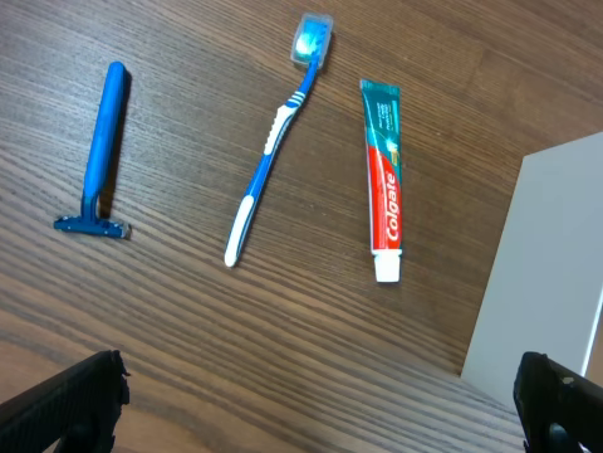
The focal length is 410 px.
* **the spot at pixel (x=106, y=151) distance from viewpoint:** 0.26 metres.
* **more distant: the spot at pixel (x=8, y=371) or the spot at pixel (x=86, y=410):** The spot at pixel (x=8, y=371).
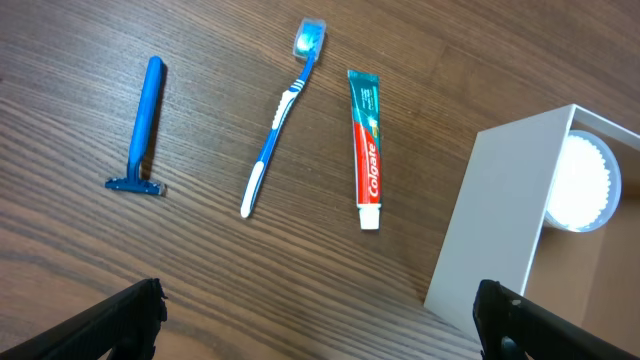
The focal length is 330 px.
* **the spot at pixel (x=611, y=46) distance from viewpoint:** 0.37 metres.
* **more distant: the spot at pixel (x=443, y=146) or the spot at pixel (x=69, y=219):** The spot at pixel (x=443, y=146).
